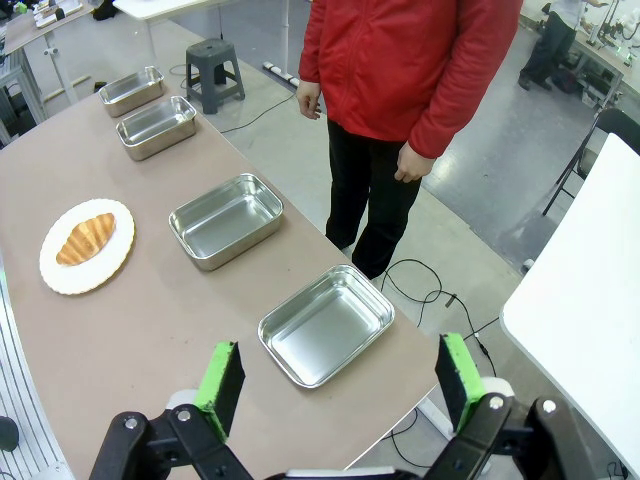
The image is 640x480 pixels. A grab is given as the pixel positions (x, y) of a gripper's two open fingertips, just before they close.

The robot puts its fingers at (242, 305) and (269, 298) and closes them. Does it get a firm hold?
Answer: No

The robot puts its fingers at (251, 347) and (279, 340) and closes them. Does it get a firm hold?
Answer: Yes

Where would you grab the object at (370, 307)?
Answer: [[351, 338], [374, 361]]

